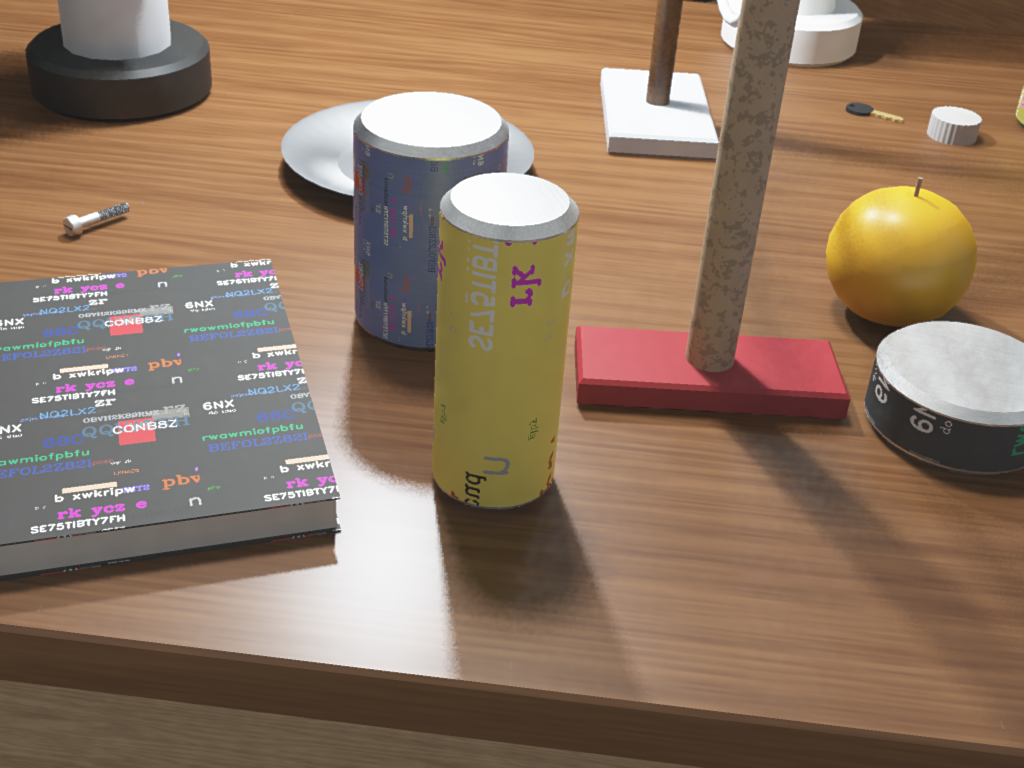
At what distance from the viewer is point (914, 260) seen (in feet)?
2.12

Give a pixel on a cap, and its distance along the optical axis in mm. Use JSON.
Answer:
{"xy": [954, 126], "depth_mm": 900}

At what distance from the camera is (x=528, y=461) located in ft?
1.74

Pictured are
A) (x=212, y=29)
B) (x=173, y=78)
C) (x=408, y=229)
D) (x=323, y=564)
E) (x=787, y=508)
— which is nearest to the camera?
(x=323, y=564)

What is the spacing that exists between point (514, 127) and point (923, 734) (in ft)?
1.68

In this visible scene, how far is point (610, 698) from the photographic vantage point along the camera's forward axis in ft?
1.51

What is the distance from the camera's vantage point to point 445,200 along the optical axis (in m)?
0.49

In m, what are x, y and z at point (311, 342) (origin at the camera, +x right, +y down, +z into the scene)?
(-0.100, -0.021, 0.645)

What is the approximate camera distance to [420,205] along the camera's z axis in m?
0.59

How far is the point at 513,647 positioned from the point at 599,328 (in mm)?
211

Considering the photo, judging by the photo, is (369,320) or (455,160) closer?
(455,160)

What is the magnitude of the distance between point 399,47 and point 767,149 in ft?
1.70

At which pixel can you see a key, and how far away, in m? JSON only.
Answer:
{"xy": [869, 111], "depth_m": 0.944}

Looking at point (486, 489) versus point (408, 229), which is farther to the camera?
point (408, 229)

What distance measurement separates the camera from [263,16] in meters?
1.05

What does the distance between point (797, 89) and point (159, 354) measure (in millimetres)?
581

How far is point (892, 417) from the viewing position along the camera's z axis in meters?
0.59

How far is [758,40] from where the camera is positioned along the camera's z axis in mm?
527

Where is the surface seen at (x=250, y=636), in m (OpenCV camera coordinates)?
(-0.096, 0.093, 0.475)
